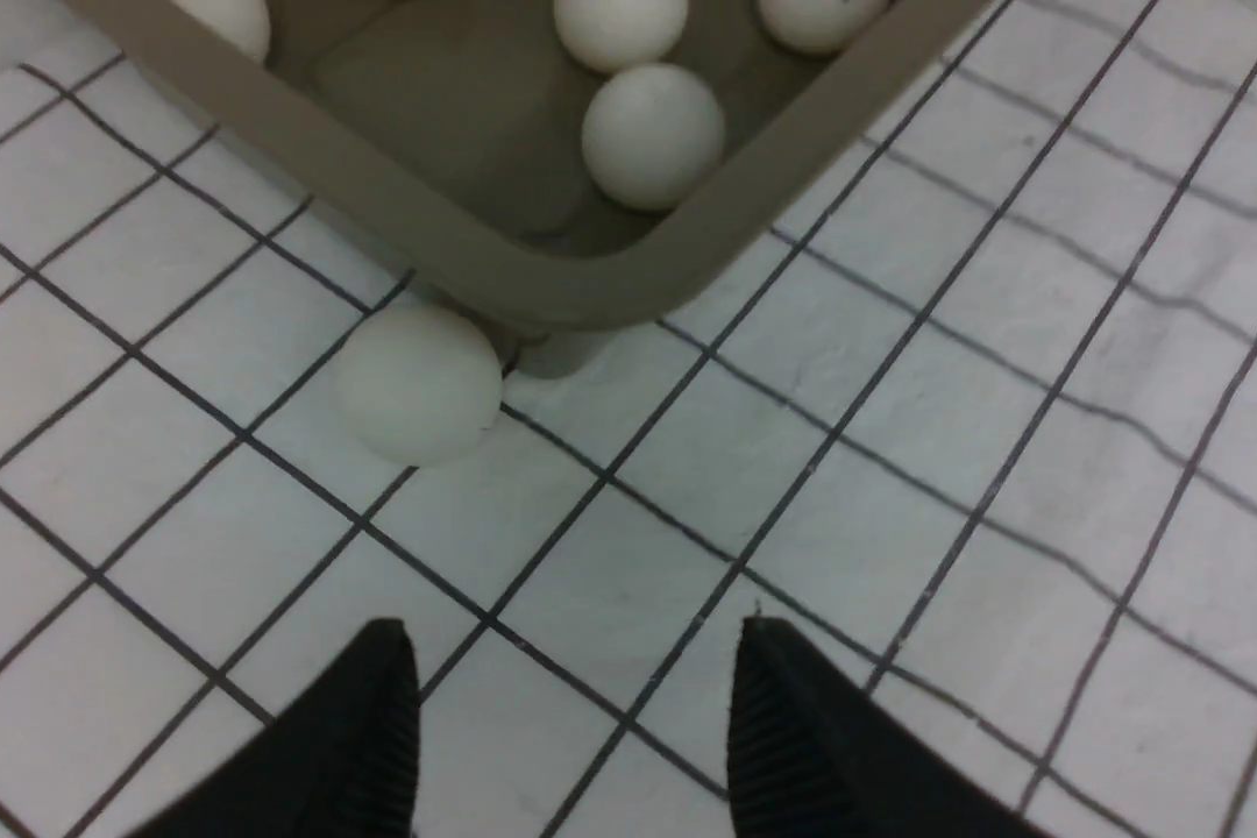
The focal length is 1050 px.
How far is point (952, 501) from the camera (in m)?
0.270
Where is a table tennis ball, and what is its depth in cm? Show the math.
Position in the image: (652, 123)
Opposite edges: (599, 187), (703, 82)
Span in the image = √((703 - 599)² + (187 - 82)²) = 148 px
Physical span ≈ 4.0 cm
Depth = focal length × physical span / span in the image = 1050 × 4.0 / 148 = 28.4 cm
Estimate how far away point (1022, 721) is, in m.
0.243
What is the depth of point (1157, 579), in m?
0.262
